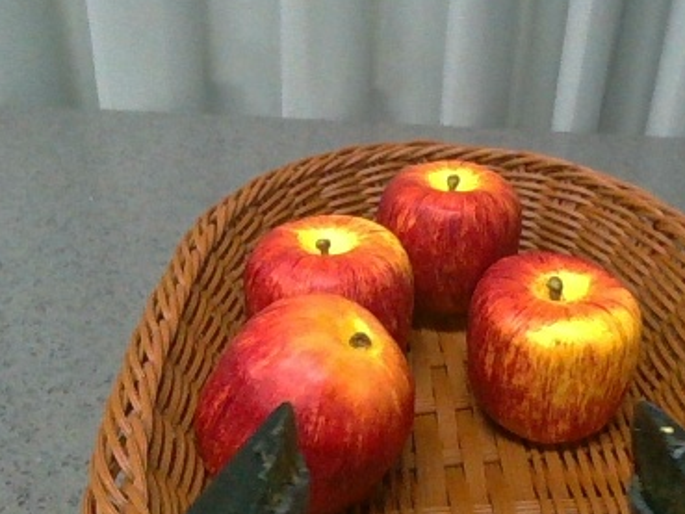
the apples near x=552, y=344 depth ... 26.6 cm.
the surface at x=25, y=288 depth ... 42.0 cm.
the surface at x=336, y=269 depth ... 29.0 cm.
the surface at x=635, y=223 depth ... 36.4 cm.
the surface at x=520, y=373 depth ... 27.5 cm.
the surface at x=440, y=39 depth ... 64.6 cm.
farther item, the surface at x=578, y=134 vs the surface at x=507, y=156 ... The surface at x=578, y=134.
